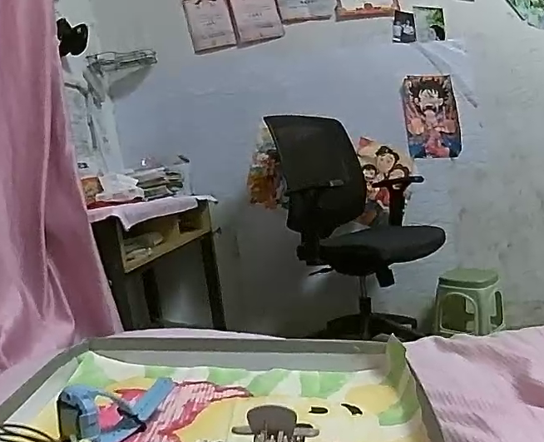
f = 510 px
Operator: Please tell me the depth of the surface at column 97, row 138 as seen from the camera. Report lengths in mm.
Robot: 2051 mm
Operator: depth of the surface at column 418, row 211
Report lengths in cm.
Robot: 219.0 cm
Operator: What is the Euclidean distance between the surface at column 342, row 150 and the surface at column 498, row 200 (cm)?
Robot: 74.4 cm
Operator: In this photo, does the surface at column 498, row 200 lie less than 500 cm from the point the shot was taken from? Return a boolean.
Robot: True
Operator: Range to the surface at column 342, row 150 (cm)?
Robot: 210.0 cm
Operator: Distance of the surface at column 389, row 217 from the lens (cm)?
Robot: 209.5 cm
